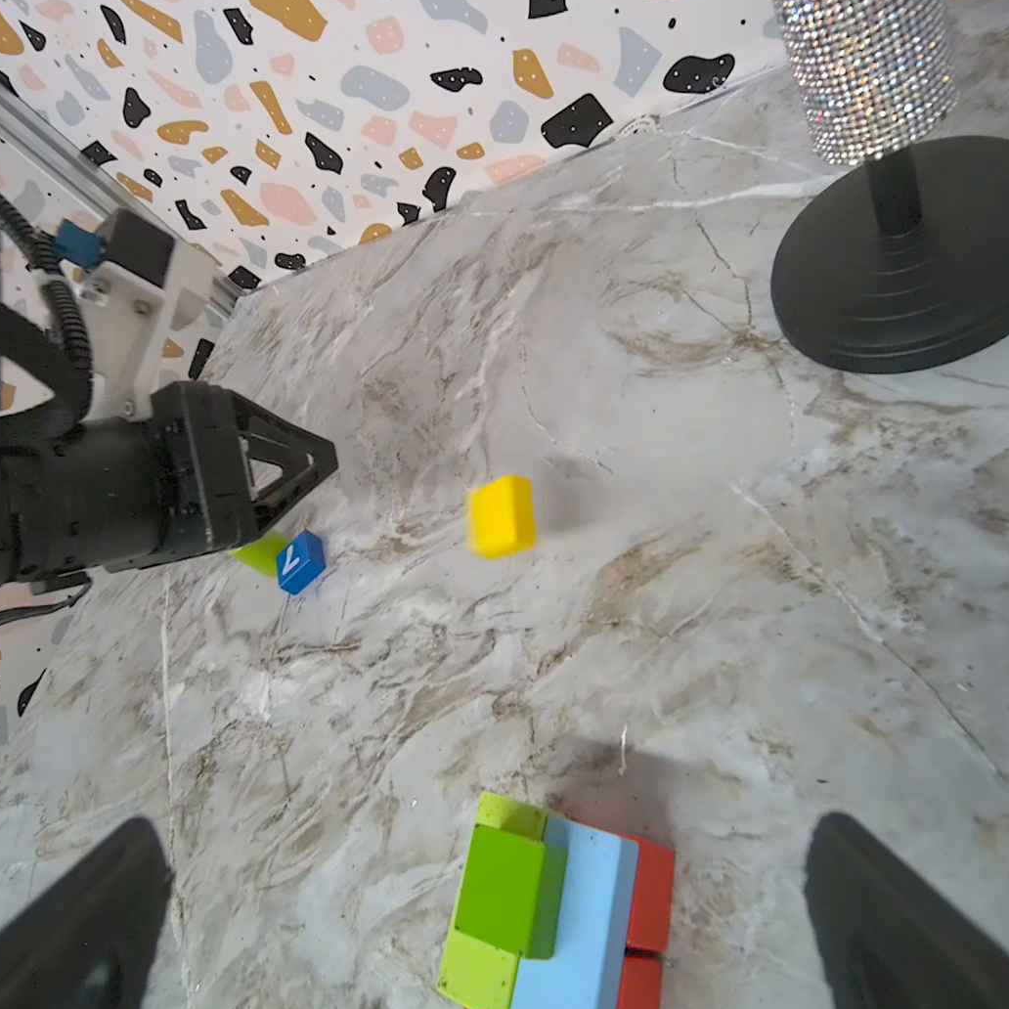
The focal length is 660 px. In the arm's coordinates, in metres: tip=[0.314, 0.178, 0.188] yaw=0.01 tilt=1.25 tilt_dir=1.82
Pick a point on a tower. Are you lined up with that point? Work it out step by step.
Tower: pixel (558, 931)
Where the gripper would land, going straight down: (805, 965)
Offset right in the picture ≈ -0.061 m
Offset up in the picture ≈ 0.009 m
Picture right, in the arm's axes = (cos(yaw), sin(yaw)) = (cos(0.01), sin(0.01)) = (1.000, 0.010)
Picture up, in the arm's axes = (-sin(yaw), cos(yaw)) = (-0.010, 1.000)
Move = offset right × picture right + offset up × picture up = -0.061 × (1.000, 0.010) + 0.009 × (-0.010, 1.000) = (-0.061, 0.008) m
Goal = tip + move = (0.314, 0.178) + (-0.061, 0.008) = (0.253, 0.186) m
Length of the move = √((-0.061)² + 0.008²) = 0.062 m
Lined up (within 0.02 m)? 0.062 ≥ 0.02, so no
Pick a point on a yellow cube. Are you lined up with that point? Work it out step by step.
Yellow cube: pixel (500, 515)
Where the gripper would land, going straight down: (805, 965)
Offset right in the picture ≈ -0.083 m
Offset up in the picture ≈ 0.174 m
Picture right, in the arm's axes = (cos(yaw), sin(yaw)) = (cos(0.01), sin(0.01)) = (1.000, 0.010)
Picture up, in the arm's axes = (-sin(yaw), cos(yaw)) = (-0.010, 1.000)
Move = offset right × picture right + offset up × picture up = -0.083 × (1.000, 0.010) + 0.174 × (-0.010, 1.000) = (-0.085, 0.173) m
Goal = tip + move = (0.314, 0.178) + (-0.085, 0.173) = (0.229, 0.351) m
Length of the move = √((-0.085)² + 0.173²) = 0.193 m
Lined up (within 0.02 m)? 0.193 ≥ 0.02, so no
